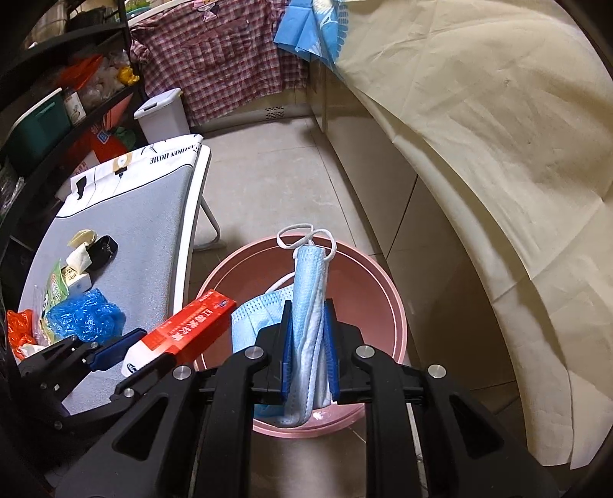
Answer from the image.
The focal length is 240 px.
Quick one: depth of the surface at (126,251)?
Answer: ~265 mm.
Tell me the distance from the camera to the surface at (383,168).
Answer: ~414 mm.
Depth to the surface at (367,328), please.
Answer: ~328 mm.
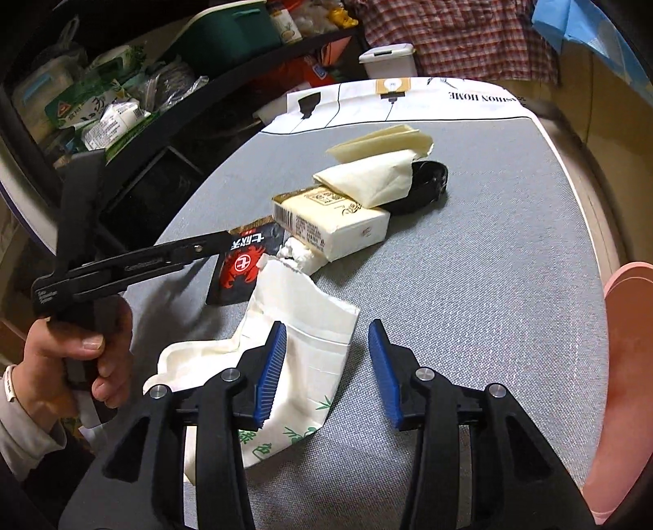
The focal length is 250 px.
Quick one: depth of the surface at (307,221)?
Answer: ~157 mm.
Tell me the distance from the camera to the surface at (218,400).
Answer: ~64 mm.
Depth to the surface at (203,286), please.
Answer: ~219 mm.
